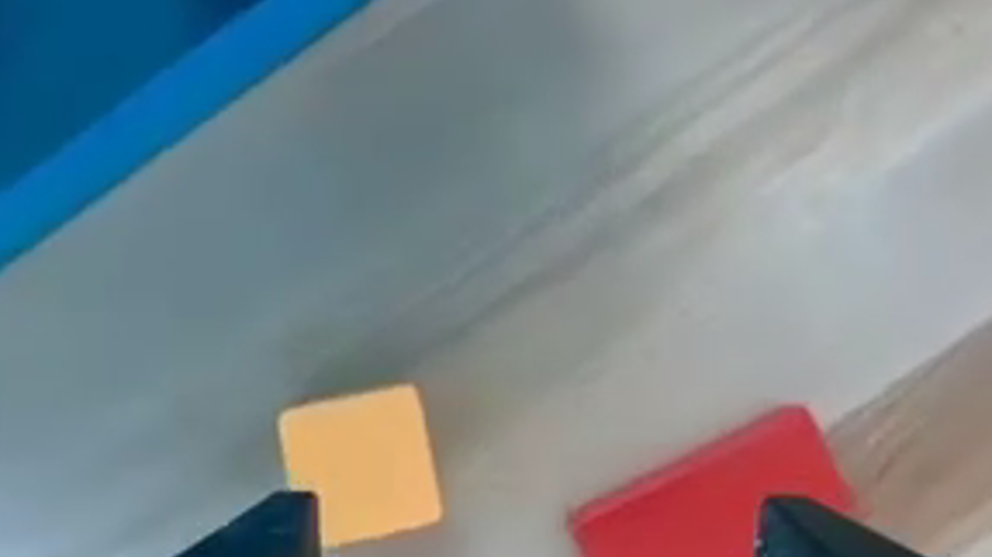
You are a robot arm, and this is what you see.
- Can you tell whether the small orange cube at (x=364, y=458) is broader than 2 cm? (Y/N)
- Y
- Camera-to-red block at (x=713, y=517) range?
- 25.1 cm
